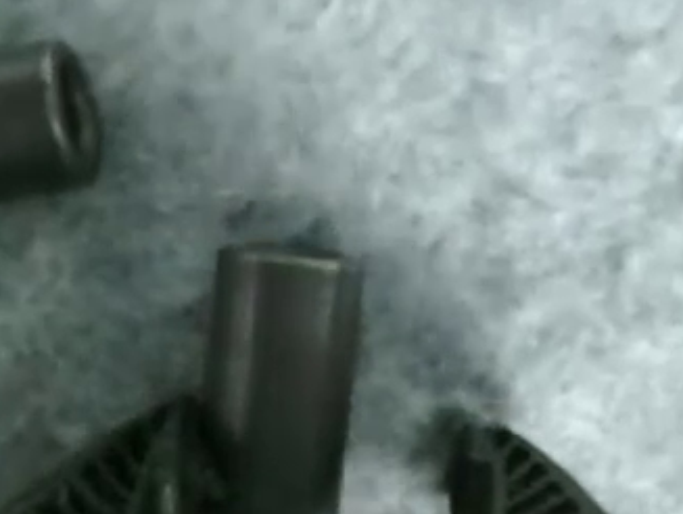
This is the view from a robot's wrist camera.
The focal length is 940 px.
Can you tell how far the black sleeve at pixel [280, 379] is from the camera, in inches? That's 4.4 in.
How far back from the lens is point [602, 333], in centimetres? It's 13.5 cm away.
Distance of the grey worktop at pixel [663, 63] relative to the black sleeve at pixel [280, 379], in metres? Looks like 0.067 m.
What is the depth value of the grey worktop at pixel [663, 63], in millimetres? About 130 mm from the camera.
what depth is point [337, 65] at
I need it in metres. I'd estimate 0.129 m.
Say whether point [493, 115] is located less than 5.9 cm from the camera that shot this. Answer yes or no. no
